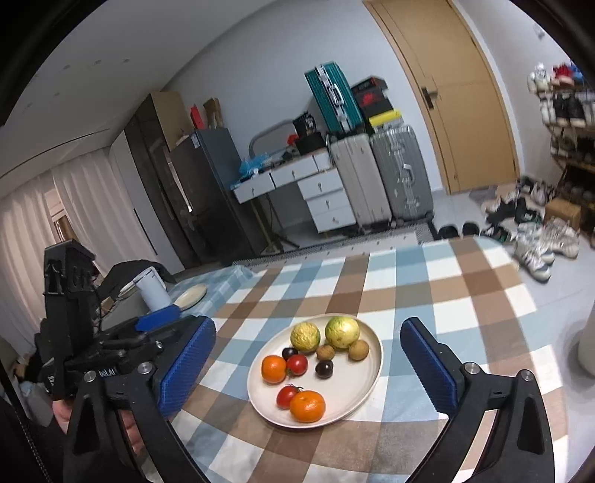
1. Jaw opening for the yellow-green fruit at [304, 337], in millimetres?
Around 44 mm
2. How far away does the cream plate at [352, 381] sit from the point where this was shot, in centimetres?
Around 26.1 cm
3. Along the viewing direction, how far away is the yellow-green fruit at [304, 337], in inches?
Around 12.5 in
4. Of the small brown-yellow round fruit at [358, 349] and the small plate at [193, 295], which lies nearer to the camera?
The small brown-yellow round fruit
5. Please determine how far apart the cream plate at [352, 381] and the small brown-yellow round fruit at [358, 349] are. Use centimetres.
Around 4.4 cm
